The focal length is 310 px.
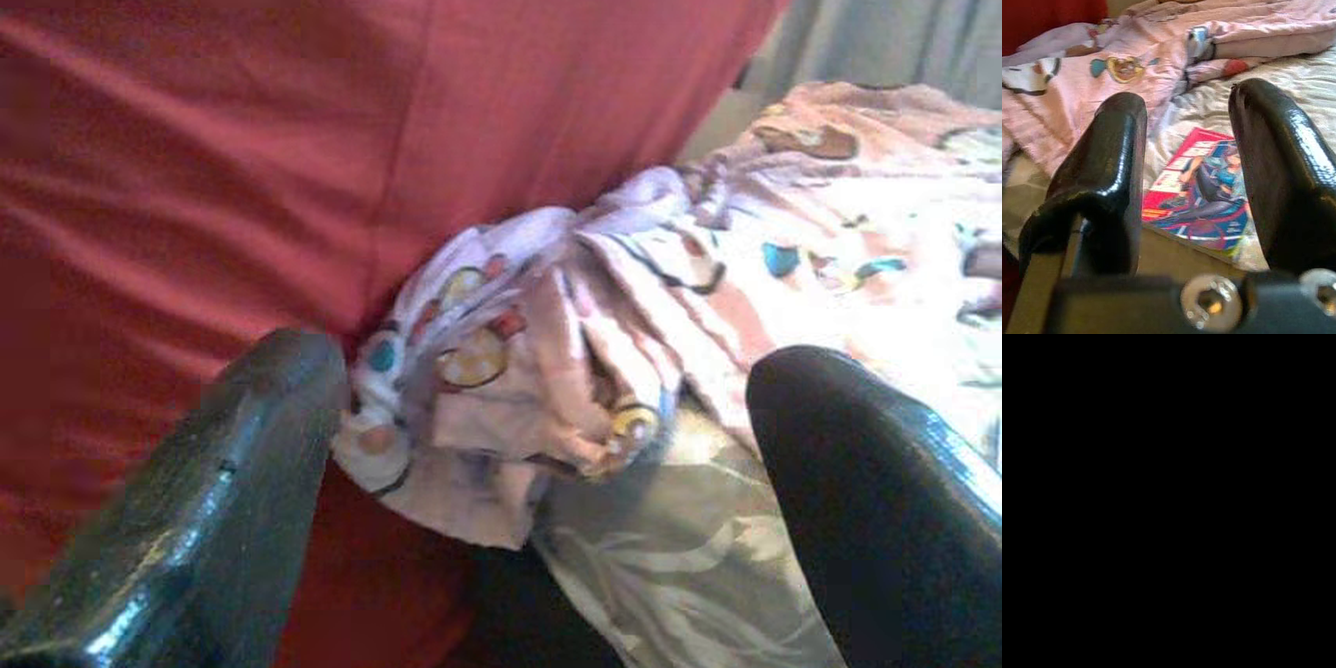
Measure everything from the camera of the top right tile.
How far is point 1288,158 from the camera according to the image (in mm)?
65

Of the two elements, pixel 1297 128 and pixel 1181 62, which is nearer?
pixel 1297 128

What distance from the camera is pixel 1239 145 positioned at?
0.317 feet

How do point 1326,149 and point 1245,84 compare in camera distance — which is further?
point 1245,84

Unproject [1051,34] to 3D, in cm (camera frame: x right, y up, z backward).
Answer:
(-25.5, 28.6, -67.2)

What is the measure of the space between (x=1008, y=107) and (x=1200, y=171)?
0.320 metres

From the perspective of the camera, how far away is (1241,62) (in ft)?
2.143

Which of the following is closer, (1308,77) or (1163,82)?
(1163,82)

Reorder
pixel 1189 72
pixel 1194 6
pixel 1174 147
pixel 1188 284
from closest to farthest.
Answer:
pixel 1188 284 < pixel 1174 147 < pixel 1189 72 < pixel 1194 6

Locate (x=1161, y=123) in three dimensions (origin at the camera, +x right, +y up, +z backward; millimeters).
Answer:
(-14, 75, -536)

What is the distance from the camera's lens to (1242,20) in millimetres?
802

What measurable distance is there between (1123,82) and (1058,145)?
17.3cm

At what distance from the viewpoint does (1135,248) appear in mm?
85

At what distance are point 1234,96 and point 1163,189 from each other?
1.106ft

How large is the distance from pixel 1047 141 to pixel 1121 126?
45.3 cm

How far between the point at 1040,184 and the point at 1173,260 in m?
0.229

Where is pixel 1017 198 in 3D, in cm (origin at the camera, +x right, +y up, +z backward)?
(-22.7, -4.7, -46.9)

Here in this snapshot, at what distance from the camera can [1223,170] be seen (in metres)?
0.448

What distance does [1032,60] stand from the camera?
0.580m

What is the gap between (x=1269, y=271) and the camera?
62 millimetres

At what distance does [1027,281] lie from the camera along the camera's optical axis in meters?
0.065

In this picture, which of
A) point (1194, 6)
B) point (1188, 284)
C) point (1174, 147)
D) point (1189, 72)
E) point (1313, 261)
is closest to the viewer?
point (1188, 284)

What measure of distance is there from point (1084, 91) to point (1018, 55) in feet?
0.515
